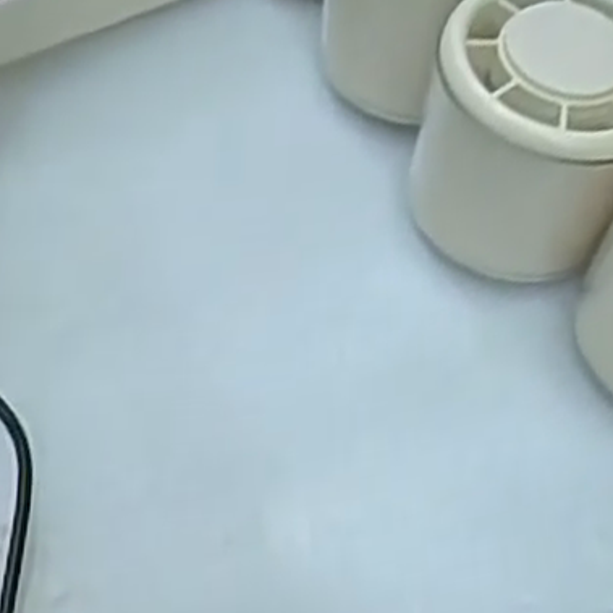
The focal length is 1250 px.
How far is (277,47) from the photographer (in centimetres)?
37.2

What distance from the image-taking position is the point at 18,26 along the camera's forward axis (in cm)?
35.0

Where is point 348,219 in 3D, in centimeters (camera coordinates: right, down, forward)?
(1.1, -2.4, 34.0)

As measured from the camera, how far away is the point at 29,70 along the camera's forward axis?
36.8 cm

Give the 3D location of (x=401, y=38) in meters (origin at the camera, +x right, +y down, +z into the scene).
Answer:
(0.025, -0.071, 0.330)

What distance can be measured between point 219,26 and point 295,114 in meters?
0.04

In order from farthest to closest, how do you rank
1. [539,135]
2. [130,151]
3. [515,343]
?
[130,151], [515,343], [539,135]

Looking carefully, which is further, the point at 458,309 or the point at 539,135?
the point at 458,309

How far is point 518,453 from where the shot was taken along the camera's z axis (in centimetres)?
30.4

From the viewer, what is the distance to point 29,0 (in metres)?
0.34

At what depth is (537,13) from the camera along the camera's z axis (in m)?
0.30

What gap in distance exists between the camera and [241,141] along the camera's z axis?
1.144 ft

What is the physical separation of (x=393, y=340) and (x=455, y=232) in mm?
32

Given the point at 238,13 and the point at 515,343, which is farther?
the point at 238,13

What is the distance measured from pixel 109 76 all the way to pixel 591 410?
17.1 centimetres

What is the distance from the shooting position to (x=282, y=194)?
13.43 inches

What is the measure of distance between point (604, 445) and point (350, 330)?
0.07 meters

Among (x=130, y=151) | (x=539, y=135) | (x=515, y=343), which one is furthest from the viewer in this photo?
(x=130, y=151)

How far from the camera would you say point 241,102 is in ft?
1.17

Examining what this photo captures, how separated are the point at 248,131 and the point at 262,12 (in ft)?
0.17

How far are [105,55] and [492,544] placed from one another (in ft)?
0.61

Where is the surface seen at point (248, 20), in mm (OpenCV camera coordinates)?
(-18, -87, 379)
